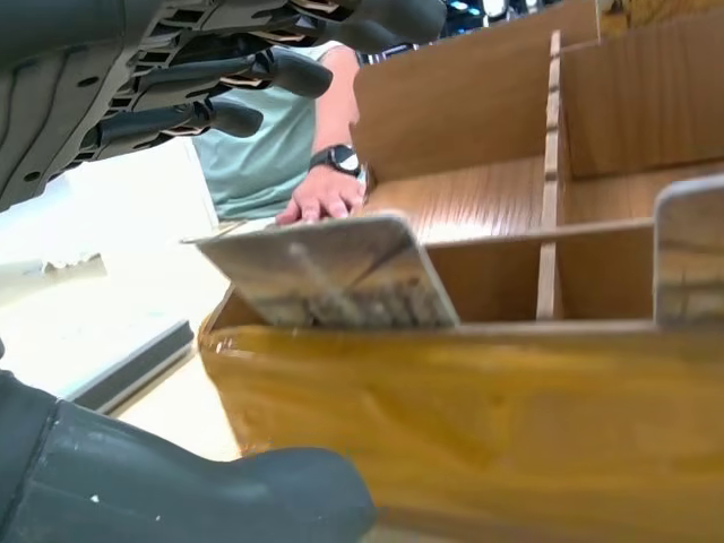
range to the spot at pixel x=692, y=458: 10.0 cm
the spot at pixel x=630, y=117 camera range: 18.7 cm
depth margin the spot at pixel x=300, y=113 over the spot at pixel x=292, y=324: 73.2 cm
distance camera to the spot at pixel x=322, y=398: 13.2 cm
